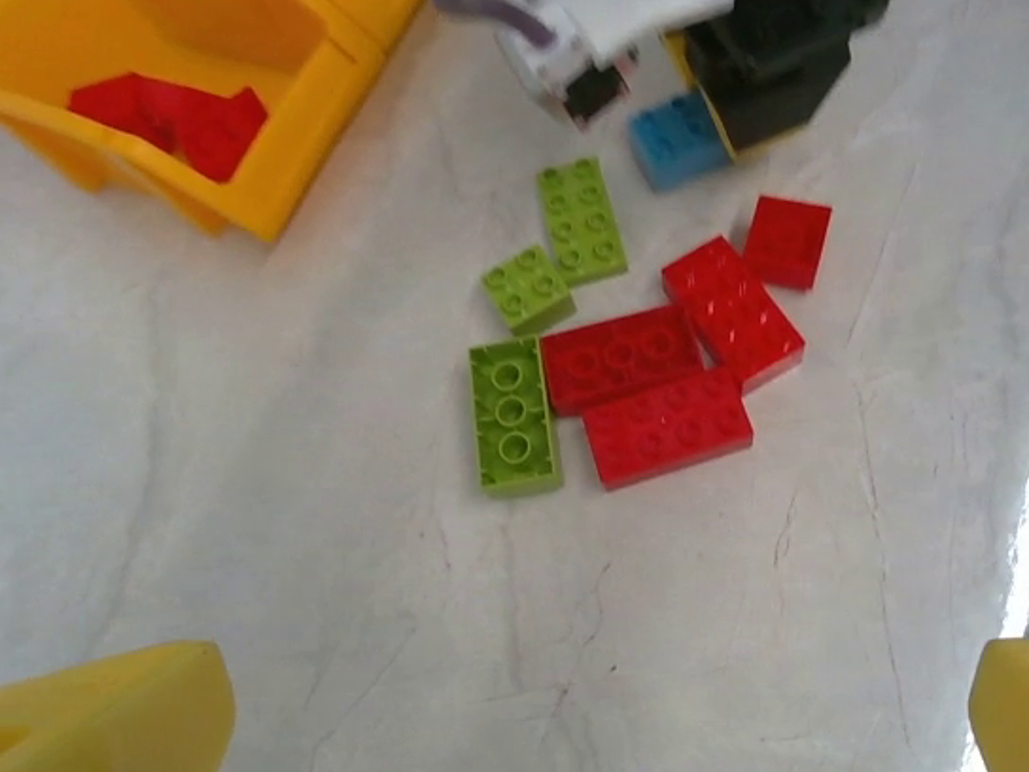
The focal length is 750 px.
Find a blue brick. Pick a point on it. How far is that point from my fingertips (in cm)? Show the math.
Where the fingertips would meet: pixel (600, 681), depth: about 9.3 cm
Blue brick: pixel (678, 146), depth: about 34.1 cm
Forward = object depth - fingertip depth = 34.1 - 9.3 = 24.8 cm
Right of the fingertips: about 3.8 cm
Down from the fingertips: about -15.2 cm
Total distance = sqrt(forward^2 + right^2 + down^2) = sqrt(24.8^2 + 3.8^2 + (-15.2)^2) = 29.3 cm
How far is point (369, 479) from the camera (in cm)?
33.1
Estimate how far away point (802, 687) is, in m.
0.274
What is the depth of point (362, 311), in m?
0.362
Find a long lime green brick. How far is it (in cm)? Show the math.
Position in the image: (515, 424)
Opposite edges: (501, 343), (524, 494)
Size in the image = sqrt((524 - 501)^2 + (494 - 343)^2) = 153 px
Real size: about 6.6 cm
Distance from the camera = focal length * real size / size in the image = 750 * 6.6 / 153 = 32.4 cm
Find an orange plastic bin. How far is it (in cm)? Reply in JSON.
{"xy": [216, 17], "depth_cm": 40.2}
